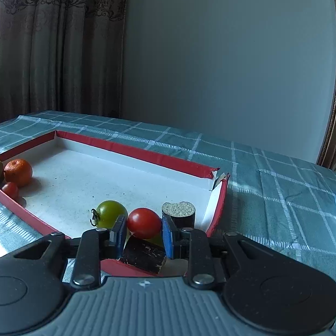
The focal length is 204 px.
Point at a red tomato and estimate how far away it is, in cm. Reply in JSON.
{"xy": [144, 223], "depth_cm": 15.4}
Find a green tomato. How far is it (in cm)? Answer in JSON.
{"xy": [110, 213], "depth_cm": 19.0}
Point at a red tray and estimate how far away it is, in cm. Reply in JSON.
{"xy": [136, 154], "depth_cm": 32.0}
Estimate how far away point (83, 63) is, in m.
1.017
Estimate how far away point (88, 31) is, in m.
0.952
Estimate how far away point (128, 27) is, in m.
1.075
